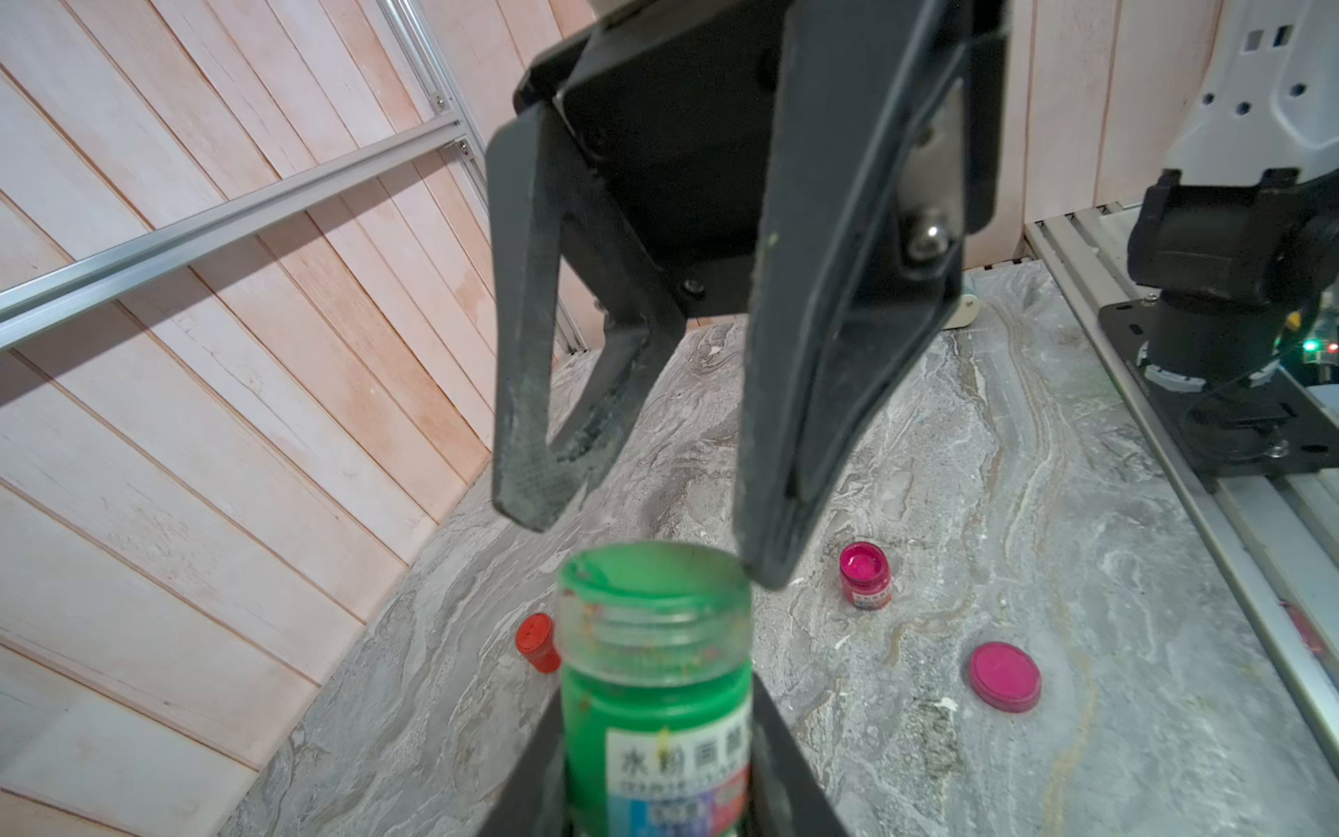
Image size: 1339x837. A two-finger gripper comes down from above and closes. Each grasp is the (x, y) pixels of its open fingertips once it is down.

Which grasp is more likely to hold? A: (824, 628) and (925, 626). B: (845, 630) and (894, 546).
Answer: B

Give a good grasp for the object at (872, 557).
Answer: [[827, 587], [907, 579]]

